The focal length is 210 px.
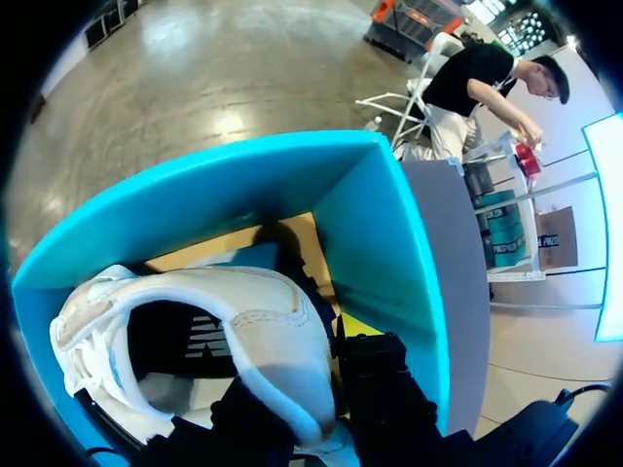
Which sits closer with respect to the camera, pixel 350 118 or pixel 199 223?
pixel 199 223

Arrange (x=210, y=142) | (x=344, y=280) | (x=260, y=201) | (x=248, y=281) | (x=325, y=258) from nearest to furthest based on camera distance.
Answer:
(x=248, y=281) → (x=260, y=201) → (x=344, y=280) → (x=325, y=258) → (x=210, y=142)

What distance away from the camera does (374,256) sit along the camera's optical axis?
12.3 cm

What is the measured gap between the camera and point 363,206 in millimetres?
119

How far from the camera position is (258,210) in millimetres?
147

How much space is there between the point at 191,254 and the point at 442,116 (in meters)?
1.108

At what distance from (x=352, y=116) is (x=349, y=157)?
1.423 m

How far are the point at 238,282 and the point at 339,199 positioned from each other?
95 millimetres

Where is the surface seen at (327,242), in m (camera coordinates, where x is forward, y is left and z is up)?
(0.195, -0.002, -0.003)

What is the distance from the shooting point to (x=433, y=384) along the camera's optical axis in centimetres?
8.9

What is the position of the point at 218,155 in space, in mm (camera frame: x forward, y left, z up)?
(66, 41, 32)

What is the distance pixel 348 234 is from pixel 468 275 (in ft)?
0.952

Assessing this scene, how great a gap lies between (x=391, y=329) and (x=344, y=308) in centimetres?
8.3

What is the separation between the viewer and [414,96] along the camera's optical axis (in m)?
0.768

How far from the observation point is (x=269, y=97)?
1.077m

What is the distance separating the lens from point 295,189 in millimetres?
128

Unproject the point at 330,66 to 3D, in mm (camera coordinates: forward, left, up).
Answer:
(1285, -45, 1468)

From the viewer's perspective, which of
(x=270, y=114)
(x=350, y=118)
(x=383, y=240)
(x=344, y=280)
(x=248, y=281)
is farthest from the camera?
(x=350, y=118)

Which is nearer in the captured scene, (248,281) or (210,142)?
(248,281)

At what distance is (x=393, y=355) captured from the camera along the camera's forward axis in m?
0.073

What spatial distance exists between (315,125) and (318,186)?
1.217 m

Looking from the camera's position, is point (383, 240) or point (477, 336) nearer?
point (383, 240)

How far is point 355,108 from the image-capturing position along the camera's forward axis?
4.162 feet
